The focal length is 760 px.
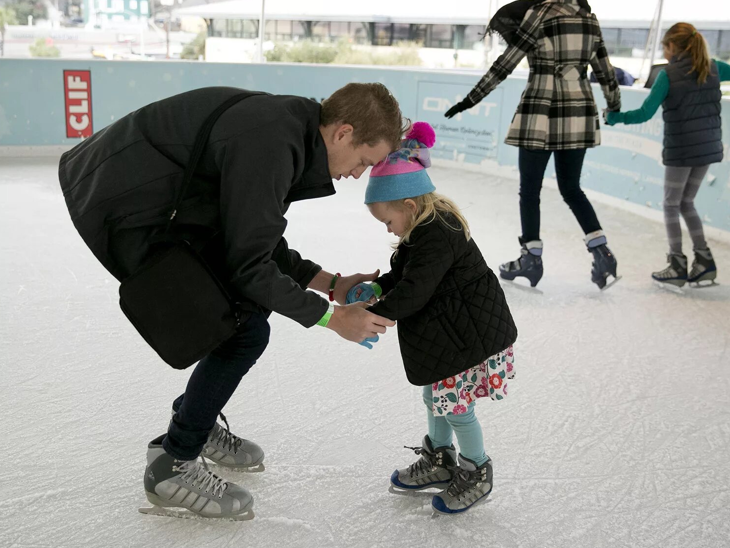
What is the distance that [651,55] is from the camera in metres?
5.78

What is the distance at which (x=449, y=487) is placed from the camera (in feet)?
5.43

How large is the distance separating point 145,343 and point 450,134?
159 inches

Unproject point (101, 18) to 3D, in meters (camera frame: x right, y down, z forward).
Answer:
(-2.19, -2.12, 6.33)

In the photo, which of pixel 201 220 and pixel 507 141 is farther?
pixel 507 141

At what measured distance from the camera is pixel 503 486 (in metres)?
1.75

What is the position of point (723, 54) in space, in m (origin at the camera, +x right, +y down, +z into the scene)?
(2.66, -1.63, 5.68)

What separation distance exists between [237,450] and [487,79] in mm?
1894

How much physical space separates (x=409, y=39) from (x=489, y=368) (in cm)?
607

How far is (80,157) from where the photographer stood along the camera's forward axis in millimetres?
1397

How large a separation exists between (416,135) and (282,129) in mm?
324

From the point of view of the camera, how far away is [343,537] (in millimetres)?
1538

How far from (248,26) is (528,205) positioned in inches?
172

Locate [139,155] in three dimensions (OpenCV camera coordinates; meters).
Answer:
(-0.39, -0.20, 1.32)

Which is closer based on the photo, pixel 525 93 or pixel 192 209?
pixel 192 209

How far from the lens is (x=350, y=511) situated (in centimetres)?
163

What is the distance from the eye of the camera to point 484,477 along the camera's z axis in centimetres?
164

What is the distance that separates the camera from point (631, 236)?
418 cm

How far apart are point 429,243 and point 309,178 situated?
0.28 metres

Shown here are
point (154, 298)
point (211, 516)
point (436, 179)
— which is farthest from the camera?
point (436, 179)

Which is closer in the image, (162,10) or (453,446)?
(453,446)

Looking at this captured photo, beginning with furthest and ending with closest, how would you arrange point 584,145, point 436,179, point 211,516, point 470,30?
point 470,30
point 436,179
point 584,145
point 211,516

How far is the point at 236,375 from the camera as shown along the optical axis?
1538 mm
